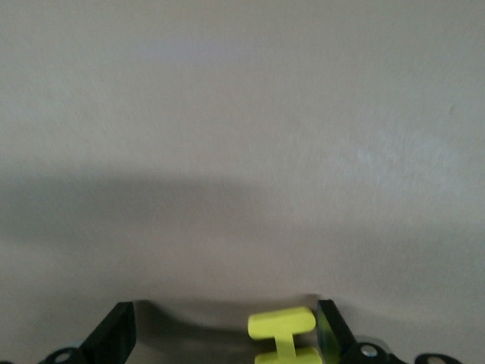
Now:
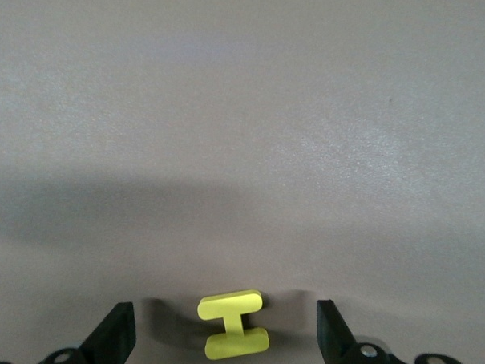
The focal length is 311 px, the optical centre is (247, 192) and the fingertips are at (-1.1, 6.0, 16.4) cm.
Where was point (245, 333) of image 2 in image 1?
[297, 354]
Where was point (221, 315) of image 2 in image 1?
[272, 334]
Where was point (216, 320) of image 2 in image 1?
[266, 340]
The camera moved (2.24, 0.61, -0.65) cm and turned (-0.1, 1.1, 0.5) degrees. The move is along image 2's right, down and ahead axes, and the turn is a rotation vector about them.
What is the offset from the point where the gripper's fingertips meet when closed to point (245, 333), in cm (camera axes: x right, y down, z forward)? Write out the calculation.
In image 1: (297, 354)
Lens distortion: small
With the camera's turn undone = (297, 354) rotated by (0.1, -1.1, -0.5) degrees = (292, 352)
Parallax in x = 292 - 245 = 47 px
Pixels from centre = 292 - 247 = 45 px
Depth = (focal length * move right - pixels from centre * move ahead) / parallax = (311 * 2.24 - 45 * (-0.65)) / 47 = (696.64 - (-29.25)) / 47 = 725.89 / 47 = 15.4 cm
Right of the camera = (x - centre x) * depth / focal length = (245 - 247) * 15.4 / 311 = -0.1 cm
Down from the camera = (y - centre y) * depth / focal length = (333 - 192) * 15.4 / 311 = 7.0 cm
From the fingertips = (right, down, depth) - fingertips = (-0.1, 7.0, 15.4) - (-1.1, 6.0, 16.4) = (1.0, 1.0, -1.0) cm
Between the fingers? yes
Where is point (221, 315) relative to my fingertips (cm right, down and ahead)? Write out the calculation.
In image 1: (272, 334)
Lens distortion: small
With the camera's turn undone = (272, 334) rotated by (0.1, -1.1, -0.5) degrees = (267, 333)
Parallax in x = 267 - 221 = 46 px
Pixels from centre = 267 - 247 = 20 px
Depth = (focal length * move right - pixels from centre * move ahead) / parallax = (311 * 2.24 - 20 * (-0.65)) / 46 = (696.64 - (-13)) / 46 = 709.64 / 46 = 15.4 cm
Right of the camera = (x - centre x) * depth / focal length = (221 - 247) * 15.4 / 311 = -1.3 cm
Down from the camera = (y - centre y) * depth / focal length = (315 - 192) * 15.4 / 311 = 6.1 cm
From the fingertips = (right, down, depth) - fingertips = (-1.3, 6.1, 15.4) - (-1.1, 6.0, 16.4) = (-0.2, 0.1, -1.0) cm
Between the fingers? yes
